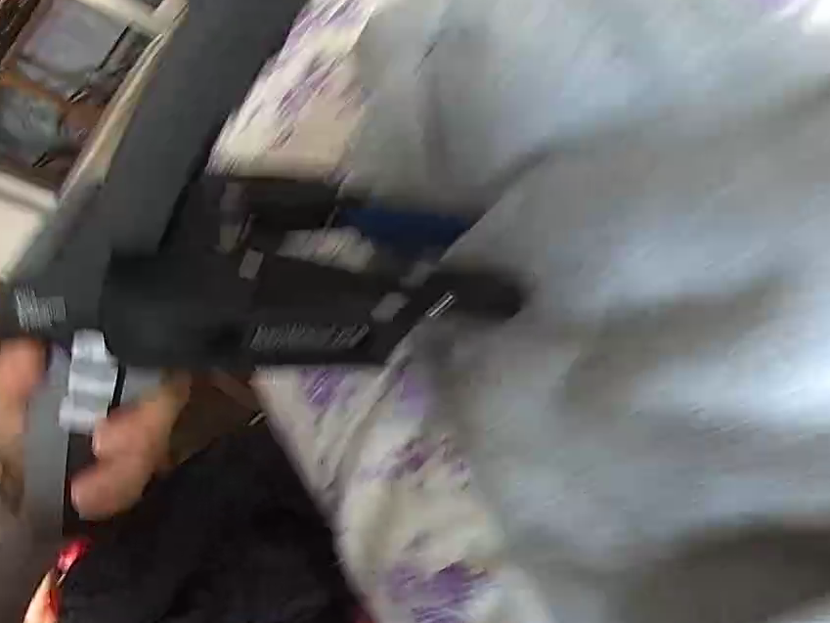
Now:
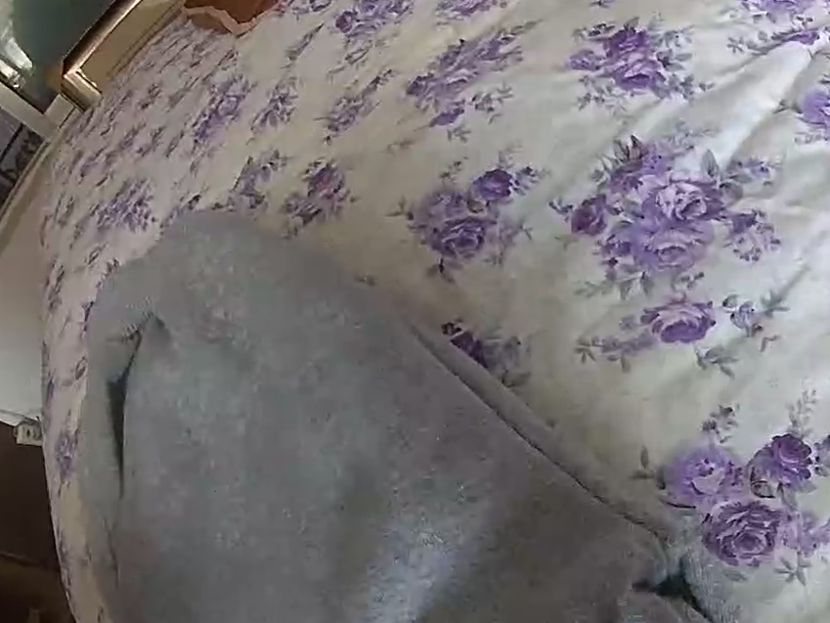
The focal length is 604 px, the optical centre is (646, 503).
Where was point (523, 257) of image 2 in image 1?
[828, 8]
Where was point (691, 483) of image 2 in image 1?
out of view
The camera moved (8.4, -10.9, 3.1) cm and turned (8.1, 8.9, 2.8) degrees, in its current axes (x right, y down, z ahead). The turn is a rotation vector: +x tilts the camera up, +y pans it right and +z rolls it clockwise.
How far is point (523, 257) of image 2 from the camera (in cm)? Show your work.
Same point in image 1: (828, 8)
Lens distortion: too large to triangulate
Depth by eye ~ 20.6 cm
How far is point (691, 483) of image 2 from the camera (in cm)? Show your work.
Same point in image 1: out of view, so can't triangulate
Depth by eye ~ 18.0 cm
